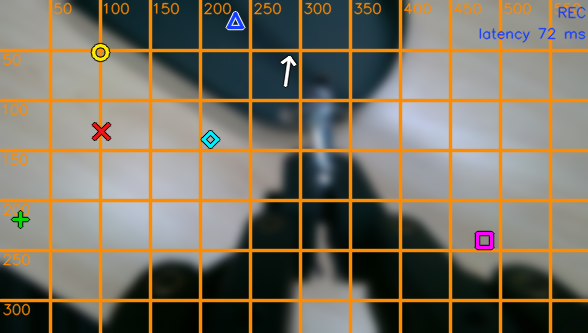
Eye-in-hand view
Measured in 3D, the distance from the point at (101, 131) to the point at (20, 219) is 93 millimeters.
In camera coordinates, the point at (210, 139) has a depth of 231 millimeters.
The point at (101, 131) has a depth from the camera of 234 millimeters.
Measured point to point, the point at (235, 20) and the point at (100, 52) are 111 millimeters apart.
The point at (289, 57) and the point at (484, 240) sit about 199 millimeters from each other.
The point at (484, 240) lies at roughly 219 millimeters from the camera.
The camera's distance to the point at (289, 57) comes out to 230 millimeters.
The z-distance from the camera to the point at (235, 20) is 235 millimeters.
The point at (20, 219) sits 231 millimeters from the camera.
